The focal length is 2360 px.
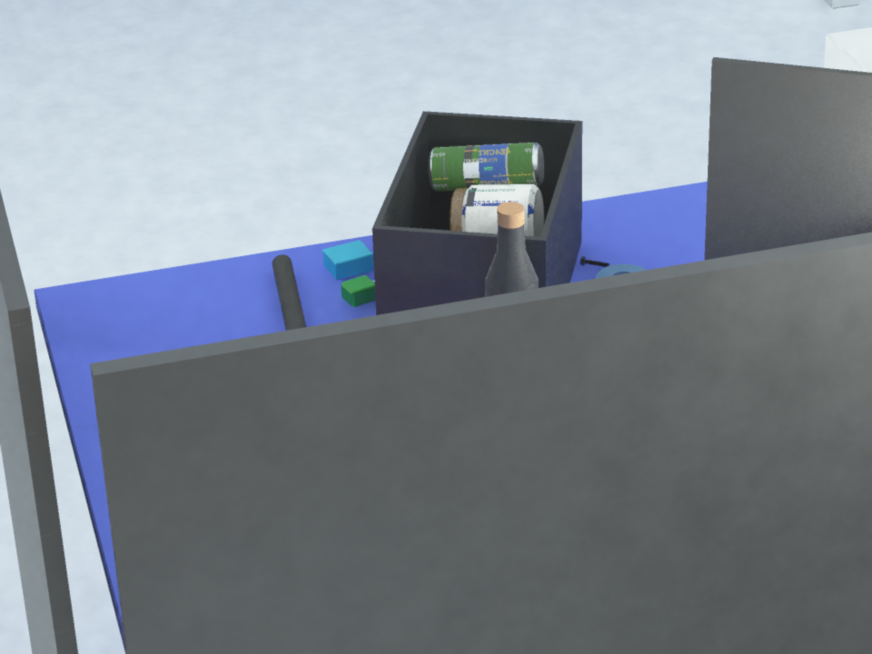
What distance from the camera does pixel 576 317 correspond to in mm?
2110

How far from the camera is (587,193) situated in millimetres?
4678

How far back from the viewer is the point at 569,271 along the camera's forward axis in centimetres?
288.6

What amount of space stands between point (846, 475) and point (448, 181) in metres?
0.741

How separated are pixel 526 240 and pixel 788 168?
1.054 feet

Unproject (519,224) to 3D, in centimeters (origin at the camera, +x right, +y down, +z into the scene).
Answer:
(9.1, -11.2, 258.3)

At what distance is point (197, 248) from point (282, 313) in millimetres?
1739

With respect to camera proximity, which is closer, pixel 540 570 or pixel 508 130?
pixel 540 570

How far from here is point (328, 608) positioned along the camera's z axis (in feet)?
7.222

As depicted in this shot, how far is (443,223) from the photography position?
3.002 metres

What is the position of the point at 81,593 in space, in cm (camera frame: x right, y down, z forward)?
(-54.7, 41.1, 363.3)

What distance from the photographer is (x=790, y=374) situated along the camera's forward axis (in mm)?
2209

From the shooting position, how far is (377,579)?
2200 mm

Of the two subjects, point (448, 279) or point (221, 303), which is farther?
point (221, 303)

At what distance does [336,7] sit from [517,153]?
2736 mm

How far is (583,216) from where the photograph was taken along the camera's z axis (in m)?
3.039
